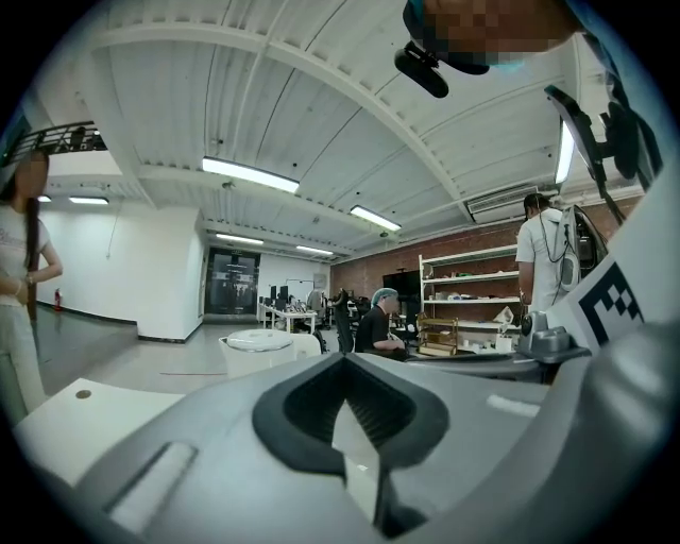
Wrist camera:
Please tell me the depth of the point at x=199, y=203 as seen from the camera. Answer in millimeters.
2530 millimeters.
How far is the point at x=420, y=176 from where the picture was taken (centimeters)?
209.4 centimeters.
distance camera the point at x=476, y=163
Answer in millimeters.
1590 millimeters.
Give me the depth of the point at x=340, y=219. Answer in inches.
129.3 inches.
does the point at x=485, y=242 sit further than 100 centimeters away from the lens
Yes.
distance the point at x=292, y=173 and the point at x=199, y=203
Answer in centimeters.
227.2 centimeters.
